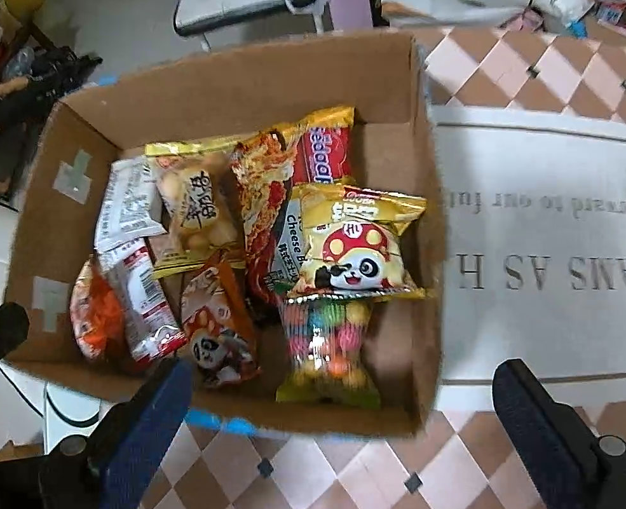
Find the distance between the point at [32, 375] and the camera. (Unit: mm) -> Roughly 224 mm from the viewpoint.
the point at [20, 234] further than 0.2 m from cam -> yes
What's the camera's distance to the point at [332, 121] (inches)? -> Roughly 11.8 in from the viewpoint.
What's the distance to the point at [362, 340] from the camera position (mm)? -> Close to 257 mm.
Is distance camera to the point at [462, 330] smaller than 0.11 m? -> no
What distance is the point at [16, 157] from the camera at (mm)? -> 1448 mm from the camera.
